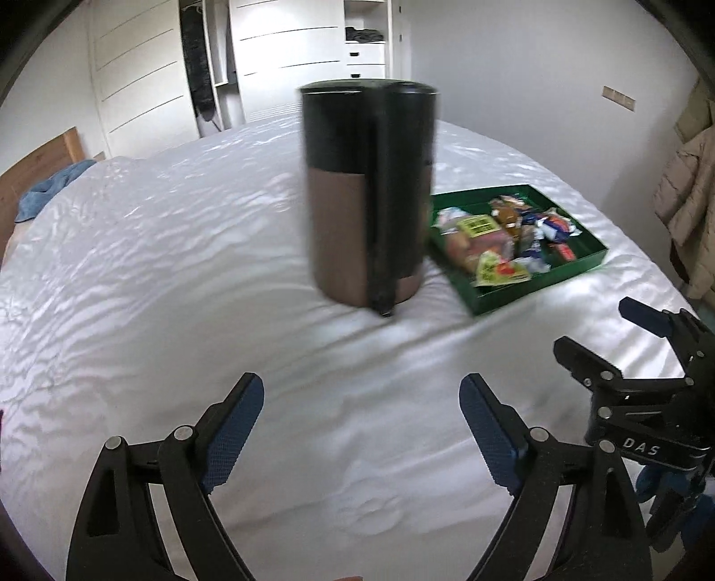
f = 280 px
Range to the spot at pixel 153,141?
51.3 inches
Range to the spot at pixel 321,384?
9.1 inches
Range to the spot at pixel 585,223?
15.6 inches
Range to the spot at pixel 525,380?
8.4 inches
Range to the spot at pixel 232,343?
10.4 inches
